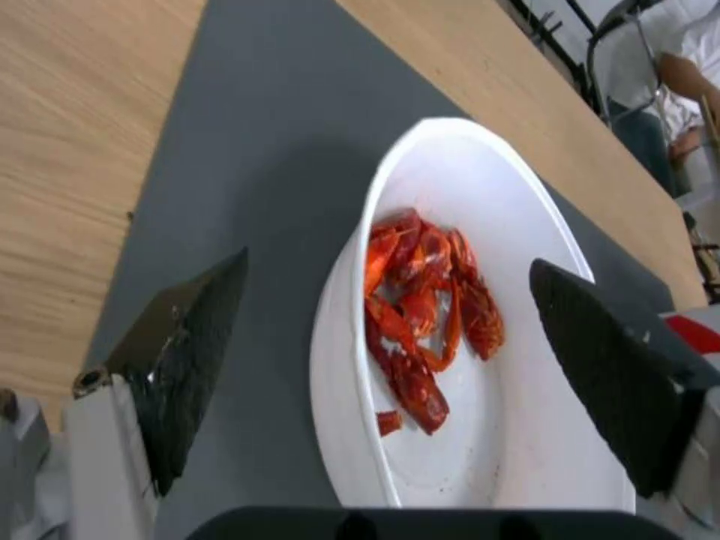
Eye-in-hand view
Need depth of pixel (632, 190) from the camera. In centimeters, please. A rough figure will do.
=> About 71 cm
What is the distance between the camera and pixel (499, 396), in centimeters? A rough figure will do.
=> About 31 cm
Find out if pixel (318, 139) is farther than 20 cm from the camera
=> Yes
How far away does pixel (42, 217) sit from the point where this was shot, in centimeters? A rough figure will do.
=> About 19 cm
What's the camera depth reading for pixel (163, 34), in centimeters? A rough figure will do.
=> About 26 cm
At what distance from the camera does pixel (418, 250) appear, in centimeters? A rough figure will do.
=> About 26 cm
